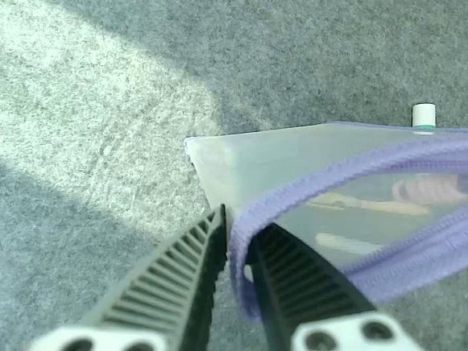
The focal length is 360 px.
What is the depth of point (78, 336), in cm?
7.0
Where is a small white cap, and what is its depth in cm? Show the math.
Pixel: (423, 117)
Endpoints: (424, 103), (424, 126)
Apparent size = 126 − 103 = 23 px
Actual size ≈ 2.2 cm
Distance = focal length × actual size ÷ apparent size = 360 × 2.2 ÷ 23 = 34.4 cm
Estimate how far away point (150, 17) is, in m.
0.30
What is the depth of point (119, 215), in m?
0.28
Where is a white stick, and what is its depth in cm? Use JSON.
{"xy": [350, 245], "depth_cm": 29.3}
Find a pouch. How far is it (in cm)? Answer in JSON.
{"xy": [265, 166], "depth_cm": 27.9}
